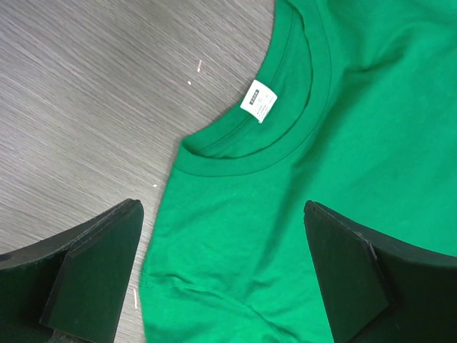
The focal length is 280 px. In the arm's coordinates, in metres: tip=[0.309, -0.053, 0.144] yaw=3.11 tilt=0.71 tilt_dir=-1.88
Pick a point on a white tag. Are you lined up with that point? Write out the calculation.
White tag: pixel (259, 99)
Going straight down, the gripper lands at: (194, 167)
Error right in the picture ≈ 0.063 m
Error up in the picture ≈ 0.064 m
Picture right, in the arm's axes = (cos(yaw), sin(yaw)) = (cos(3.11), sin(3.11)) = (-1.000, 0.032)
Picture up, in the arm's axes = (-sin(yaw), cos(yaw)) = (-0.032, -1.000)
Move = error right × picture right + error up × picture up = 0.063 × (-1.000, 0.032) + 0.064 × (-0.032, -1.000) = (-0.065, -0.062) m
Goal = tip + move = (0.309, -0.053) + (-0.065, -0.062) = (0.244, -0.115) m
Length of the move = √((-0.065)² + (-0.062)²) = 0.090 m
Lined up (within 0.02 m)? 0.090 ≥ 0.02, so no
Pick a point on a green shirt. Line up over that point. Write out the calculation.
Green shirt: pixel (355, 137)
Going straight down, the gripper lands at: (194, 167)
Error right in the picture ≈ 0.175 m
Error up in the picture ≈ 0.027 m
Picture right, in the arm's axes = (cos(yaw), sin(yaw)) = (cos(3.11), sin(3.11)) = (-1.000, 0.032)
Picture up, in the arm's axes = (-sin(yaw), cos(yaw)) = (-0.032, -1.000)
Move = error right × picture right + error up × picture up = 0.175 × (-1.000, 0.032) + 0.027 × (-0.032, -1.000) = (-0.176, -0.021) m
Goal = tip + move = (0.309, -0.053) + (-0.176, -0.021) = (0.133, -0.074) m
Length of the move = √((-0.176)² + (-0.021)²) = 0.177 m
Lined up to begin with (within 0.02 m)? 0.177 ≥ 0.02, so no
